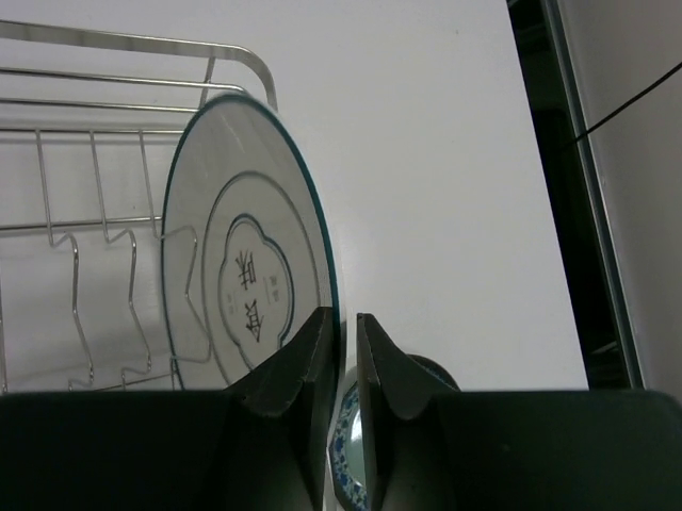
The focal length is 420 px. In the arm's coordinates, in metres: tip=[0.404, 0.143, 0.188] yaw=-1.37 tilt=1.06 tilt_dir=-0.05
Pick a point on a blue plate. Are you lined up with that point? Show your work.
Blue plate: pixel (344, 435)
Where the gripper would land if it went straight down: (239, 322)
Offset right in the image ≈ 0.092 m
Offset up in the image ≈ -0.096 m
Image right, in the arm's axes = (cos(yaw), sin(yaw)) = (cos(-1.37), sin(-1.37)) = (0.199, -0.980)
Image up, in the arm's axes = (-sin(yaw), cos(yaw)) = (0.980, 0.199)
Move = offset right × image right + offset up × image up = 0.092 × (0.199, -0.980) + (-0.096) × (0.980, 0.199) = (-0.076, -0.109) m
New position = tip + move = (0.404, 0.143) + (-0.076, -0.109) = (0.328, 0.034) m
Length of the move = √((-0.076)² + (-0.109)²) = 0.133 m
Lined up (within 0.02 m)? 0.133 ≥ 0.02, so no
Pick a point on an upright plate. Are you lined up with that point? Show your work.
Upright plate: pixel (239, 245)
Where the gripper would land if it went straight down: (239, 322)
Offset right in the image ≈ -0.025 m
Offset up in the image ≈ 0.037 m
Image right, in the arm's axes = (cos(yaw), sin(yaw)) = (cos(-1.37), sin(-1.37)) = (0.199, -0.980)
Image up, in the arm's axes = (-sin(yaw), cos(yaw)) = (0.980, 0.199)
Move = offset right × image right + offset up × image up = -0.025 × (0.199, -0.980) + 0.037 × (0.980, 0.199) = (0.031, 0.032) m
New position = tip + move = (0.404, 0.143) + (0.031, 0.032) = (0.435, 0.175) m
Length of the move = √(0.031² + 0.032²) = 0.045 m
Lined up (within 0.02 m)? 0.045 ≥ 0.02, so no
